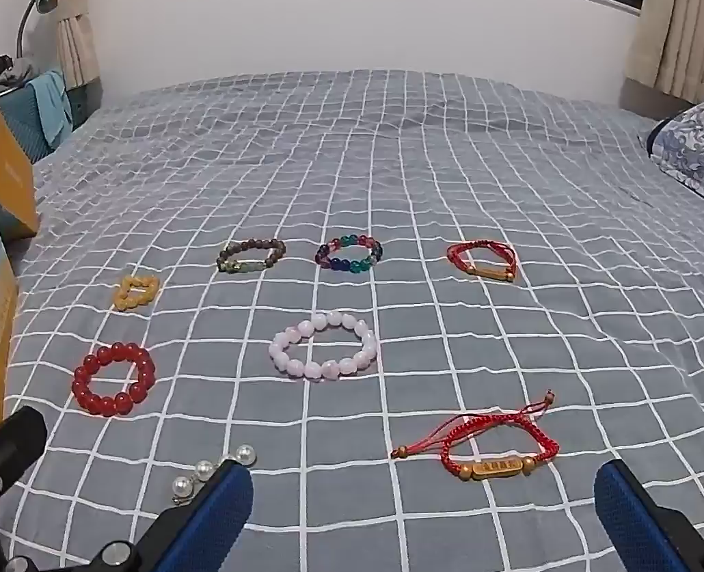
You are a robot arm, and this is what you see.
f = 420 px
Input: What distance is the spot at pixel (208, 329) from the camera at, in inches?
Output: 12.8 inches
Input: Which of these two is further from the camera: the spot at pixel (134, 264), the spot at pixel (469, 401)?
Output: the spot at pixel (134, 264)
Input: How much further from the lens than the spot at pixel (497, 544) is the spot at pixel (454, 353), in inches?
Output: 5.0 inches
Input: Identify the one closer to the camera: the spot at pixel (496, 55) or the spot at pixel (473, 321).
Output: the spot at pixel (473, 321)
